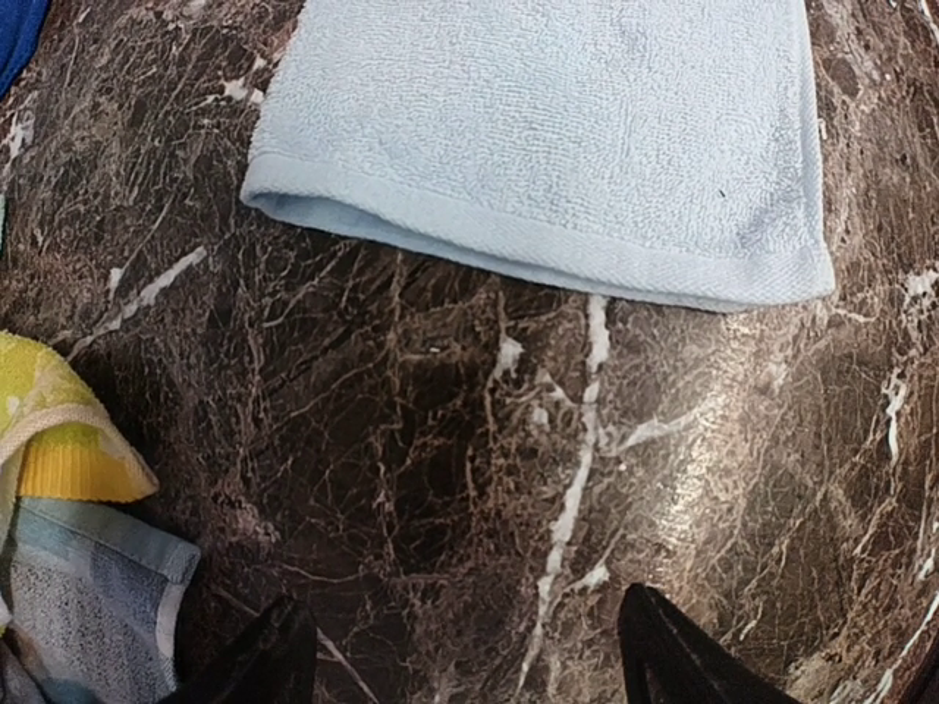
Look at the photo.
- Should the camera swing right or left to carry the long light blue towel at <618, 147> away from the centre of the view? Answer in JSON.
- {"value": "left"}
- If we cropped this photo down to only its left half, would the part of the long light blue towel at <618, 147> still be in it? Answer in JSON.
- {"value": "no"}
